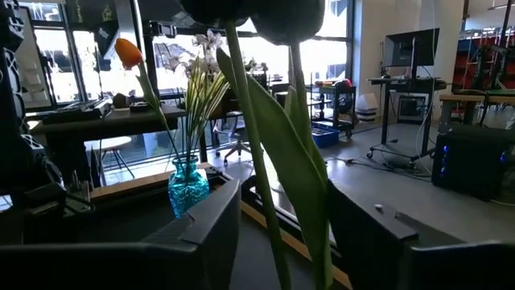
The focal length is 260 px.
- When passing the dark tulip at [286, 19] over to the orange-yellow tulip at [127, 51], does the object travel leftward in the photo?
- Yes.
- Which side of the orange-yellow tulip at [127, 51] is the inner side, facing the dark tulip at [286, 19], in the image, left or right?
- Right.
- If two balls were rolled at equal speed straight from the camera, one to the dark tulip at [286, 19] and one to the orange-yellow tulip at [127, 51], which object would be hit later, the orange-yellow tulip at [127, 51] or the dark tulip at [286, 19]?
- The orange-yellow tulip.
